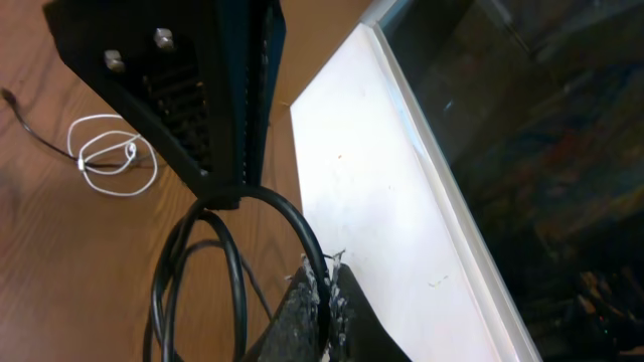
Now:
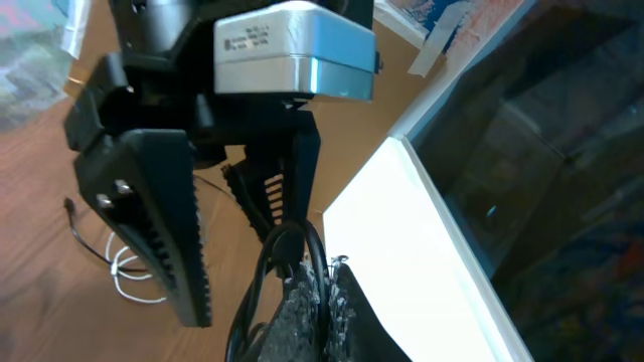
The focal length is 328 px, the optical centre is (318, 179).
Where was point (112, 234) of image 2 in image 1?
[71, 128]
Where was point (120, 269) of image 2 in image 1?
[87, 165]
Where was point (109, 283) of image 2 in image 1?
[78, 178]
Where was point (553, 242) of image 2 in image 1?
[502, 134]
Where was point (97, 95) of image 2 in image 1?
moved
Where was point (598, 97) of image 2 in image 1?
out of view
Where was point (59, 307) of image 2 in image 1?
[32, 202]
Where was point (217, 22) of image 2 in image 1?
out of view
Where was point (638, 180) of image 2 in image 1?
[586, 75]
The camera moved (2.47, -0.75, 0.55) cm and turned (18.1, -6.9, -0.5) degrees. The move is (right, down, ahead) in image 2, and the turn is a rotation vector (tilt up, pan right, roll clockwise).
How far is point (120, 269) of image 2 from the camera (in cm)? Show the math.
Same point in image 1: (87, 165)
Lens distortion: small
Corrected for the turn = (87, 165) rotated by (-18.1, 6.9, 0.5) degrees = (135, 266)
Shift in x = 135 - 120 = 15 px
Pixels from centre = 135 - 318 = -183 px
Depth = (focal length × move right - pixels from centre × move ahead) / shift = (328 × 2.47 - (-183) × 0.55) / 15 = (810.16 - (-100.65)) / 15 = 910.81 / 15 = 60.7 cm
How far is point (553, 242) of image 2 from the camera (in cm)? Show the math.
Same point in image 1: (502, 134)
Lens distortion: small
Corrected for the turn = (502, 134) rotated by (-18.1, 6.9, 0.5) degrees = (560, 241)
Shift in x = 560 - 553 = 7 px, too small to triangulate
Depth ≈ 129.3 cm
